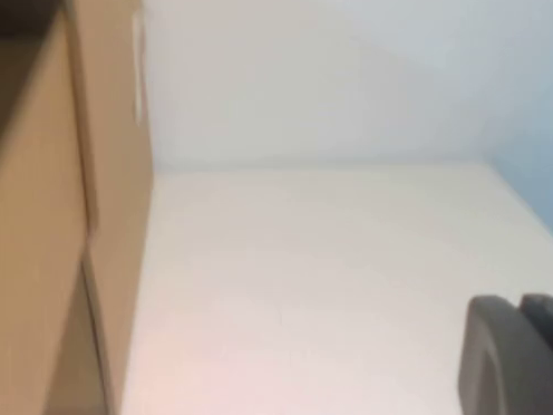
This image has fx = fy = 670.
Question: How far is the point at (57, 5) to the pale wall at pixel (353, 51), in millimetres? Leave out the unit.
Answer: 425

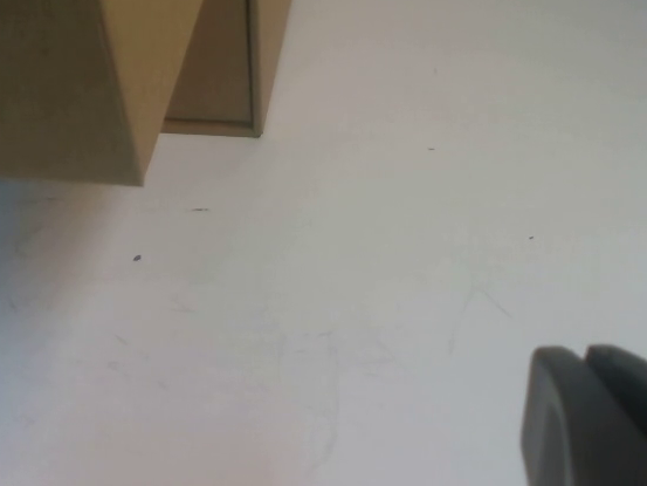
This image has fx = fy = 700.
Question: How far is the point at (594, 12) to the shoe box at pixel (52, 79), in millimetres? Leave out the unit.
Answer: 501

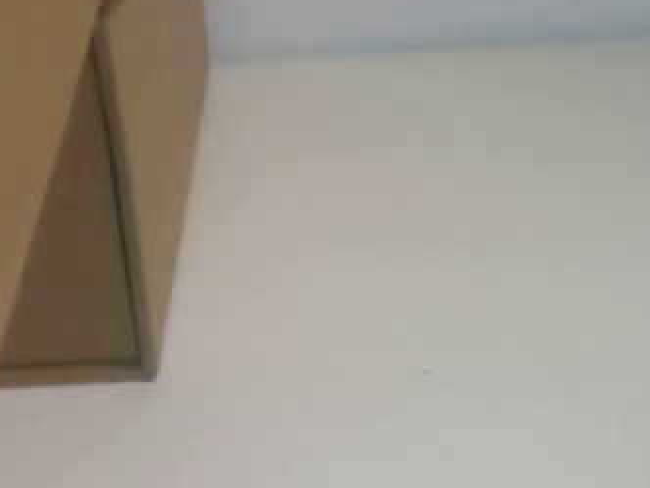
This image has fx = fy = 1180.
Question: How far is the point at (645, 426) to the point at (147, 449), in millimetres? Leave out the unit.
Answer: 165

